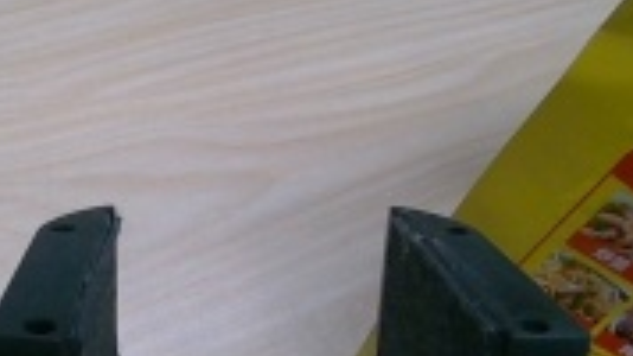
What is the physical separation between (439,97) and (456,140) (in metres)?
0.02

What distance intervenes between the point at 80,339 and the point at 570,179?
0.10 metres

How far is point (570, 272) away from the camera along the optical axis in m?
0.15

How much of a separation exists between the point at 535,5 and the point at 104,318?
34.7cm

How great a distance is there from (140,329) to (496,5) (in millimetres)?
257

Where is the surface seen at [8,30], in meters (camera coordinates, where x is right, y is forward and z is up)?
(-0.112, 0.275, 0.054)

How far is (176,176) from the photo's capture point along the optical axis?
0.25m

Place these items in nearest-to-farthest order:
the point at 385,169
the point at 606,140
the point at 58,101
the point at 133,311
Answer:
the point at 606,140 → the point at 133,311 → the point at 58,101 → the point at 385,169

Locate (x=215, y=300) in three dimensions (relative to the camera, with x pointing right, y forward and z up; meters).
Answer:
(-0.030, 0.222, -0.036)

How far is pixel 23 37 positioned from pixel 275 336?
14.6 centimetres

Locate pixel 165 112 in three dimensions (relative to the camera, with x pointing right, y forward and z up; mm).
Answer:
(-53, 271, 23)

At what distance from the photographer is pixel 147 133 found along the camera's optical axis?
0.26 meters

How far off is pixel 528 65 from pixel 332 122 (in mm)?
112

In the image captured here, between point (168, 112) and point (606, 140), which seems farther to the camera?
point (168, 112)

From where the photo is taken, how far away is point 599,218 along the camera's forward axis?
14.6cm

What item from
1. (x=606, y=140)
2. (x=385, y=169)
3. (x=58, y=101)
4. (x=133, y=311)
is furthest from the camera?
(x=385, y=169)

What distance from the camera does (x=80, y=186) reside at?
0.771 ft

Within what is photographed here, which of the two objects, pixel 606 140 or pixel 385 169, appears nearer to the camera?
pixel 606 140

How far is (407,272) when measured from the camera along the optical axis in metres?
0.10

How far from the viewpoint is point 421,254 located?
3.96 inches

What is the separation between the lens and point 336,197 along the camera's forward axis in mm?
267

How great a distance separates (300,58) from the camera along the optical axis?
31.6 centimetres

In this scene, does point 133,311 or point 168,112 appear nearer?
point 133,311
